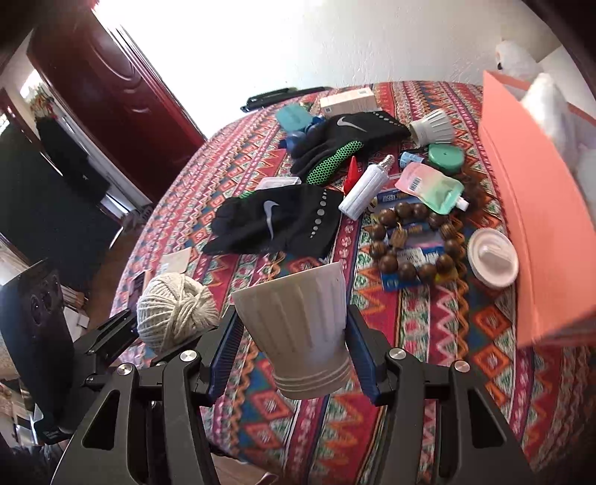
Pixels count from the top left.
Farther one, the pastel pouch at (432, 187) or the teal case at (294, 116)? -> the teal case
How wide is the white bulb tube at (363, 187) where the fingers would close on it? -> 1.1 inches
How far does the white ribbed cup at (298, 325) lie from the point of view of this shot? -> 3.6 inches
Is the white bulb tube at (363, 187) nearer to the camera than the cardboard box at (348, 101), or the other way round? -> the white bulb tube
